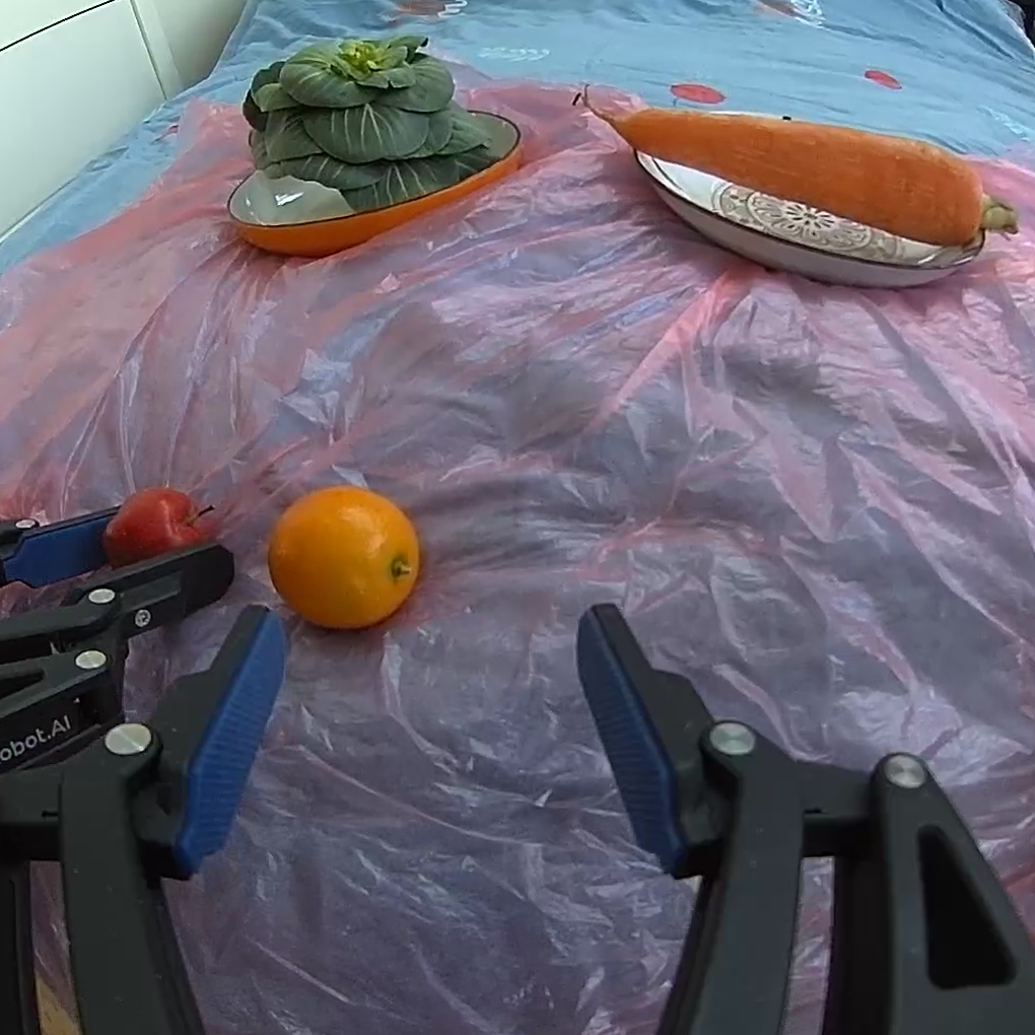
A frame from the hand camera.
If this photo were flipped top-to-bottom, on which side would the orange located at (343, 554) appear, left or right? Left
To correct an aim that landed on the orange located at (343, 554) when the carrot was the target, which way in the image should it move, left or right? Right
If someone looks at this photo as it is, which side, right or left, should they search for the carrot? Right
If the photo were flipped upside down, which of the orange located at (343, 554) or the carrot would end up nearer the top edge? The orange
